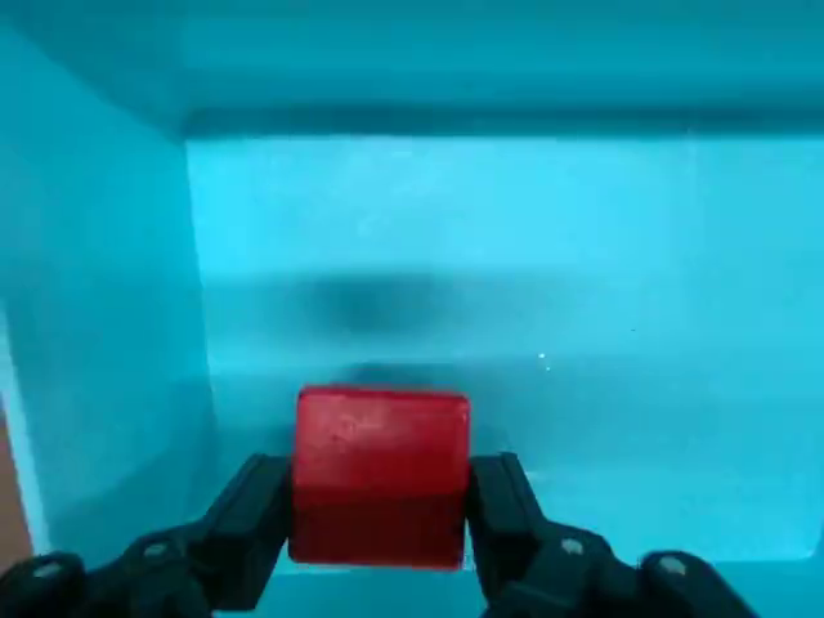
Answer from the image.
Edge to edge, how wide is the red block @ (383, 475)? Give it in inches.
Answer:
It's about 1.8in across.
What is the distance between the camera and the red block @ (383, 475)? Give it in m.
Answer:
Around 0.125m.
